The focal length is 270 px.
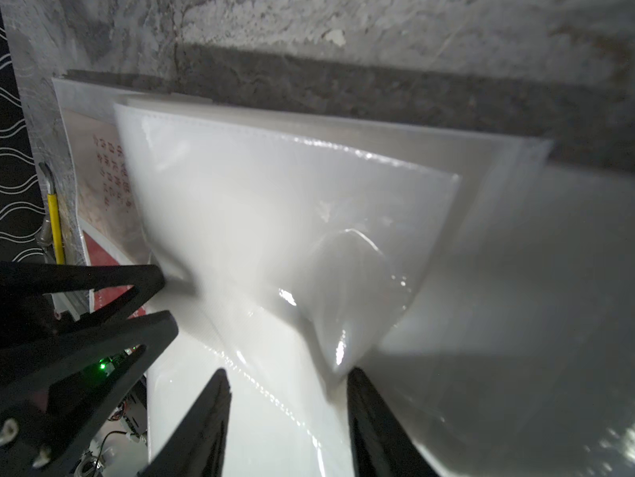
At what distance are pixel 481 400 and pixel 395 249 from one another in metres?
0.047

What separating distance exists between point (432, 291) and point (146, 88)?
18.3 centimetres

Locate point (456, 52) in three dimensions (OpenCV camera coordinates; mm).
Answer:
(36, -46, 74)

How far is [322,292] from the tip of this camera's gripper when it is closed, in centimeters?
3.3

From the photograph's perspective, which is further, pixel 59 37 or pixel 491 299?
pixel 59 37

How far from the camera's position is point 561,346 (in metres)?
0.071

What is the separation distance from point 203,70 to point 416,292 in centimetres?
13.0

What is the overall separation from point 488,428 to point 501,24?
0.101 metres

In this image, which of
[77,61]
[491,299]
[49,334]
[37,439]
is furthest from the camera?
[77,61]

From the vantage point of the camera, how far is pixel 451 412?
8.6cm

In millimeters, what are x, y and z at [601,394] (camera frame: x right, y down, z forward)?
(67, 34, 72)

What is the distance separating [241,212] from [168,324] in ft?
0.218

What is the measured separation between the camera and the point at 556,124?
0.225ft

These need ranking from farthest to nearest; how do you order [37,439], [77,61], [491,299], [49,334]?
[77,61] > [49,334] > [37,439] > [491,299]

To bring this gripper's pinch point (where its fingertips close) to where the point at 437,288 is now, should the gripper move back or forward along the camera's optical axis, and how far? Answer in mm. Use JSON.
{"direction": "back", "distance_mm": 17}

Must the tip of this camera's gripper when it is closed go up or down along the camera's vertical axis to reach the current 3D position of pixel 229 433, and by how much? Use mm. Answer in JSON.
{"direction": "down", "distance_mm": 59}

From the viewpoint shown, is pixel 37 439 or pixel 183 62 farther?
pixel 183 62

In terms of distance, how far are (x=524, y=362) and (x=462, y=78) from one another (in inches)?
2.80

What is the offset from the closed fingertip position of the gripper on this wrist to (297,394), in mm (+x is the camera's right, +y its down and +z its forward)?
(1, 14, 22)

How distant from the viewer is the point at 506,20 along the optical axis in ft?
0.223

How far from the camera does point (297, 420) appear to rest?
0.122 meters

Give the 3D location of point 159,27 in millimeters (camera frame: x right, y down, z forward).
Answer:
(-85, -106, 132)

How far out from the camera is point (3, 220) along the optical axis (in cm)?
37.3

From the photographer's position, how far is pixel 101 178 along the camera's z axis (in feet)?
0.634

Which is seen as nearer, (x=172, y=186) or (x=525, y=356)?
(x=525, y=356)

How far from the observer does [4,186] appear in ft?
1.189

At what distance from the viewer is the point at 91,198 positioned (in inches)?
8.46
